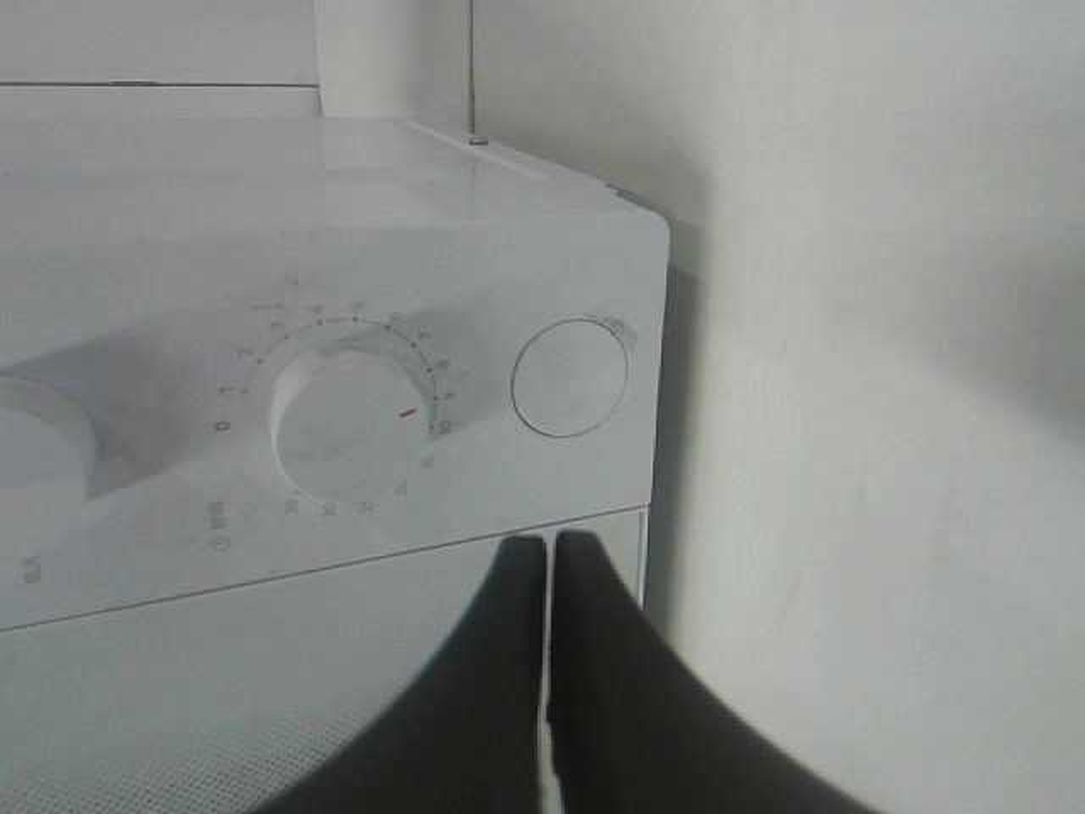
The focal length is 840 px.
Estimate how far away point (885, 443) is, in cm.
18.3
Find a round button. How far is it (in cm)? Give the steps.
Pixel: (570, 379)
Edge pixels: (569, 319), (569, 436)
Size in pixels = 436 - 319 = 117 px
Real size ≈ 3.4 cm
Distance from the camera = focal length * real size / size in pixels = 840 * 3.4 / 117 = 24.4 cm
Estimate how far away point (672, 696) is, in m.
0.078
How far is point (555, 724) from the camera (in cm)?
10.6
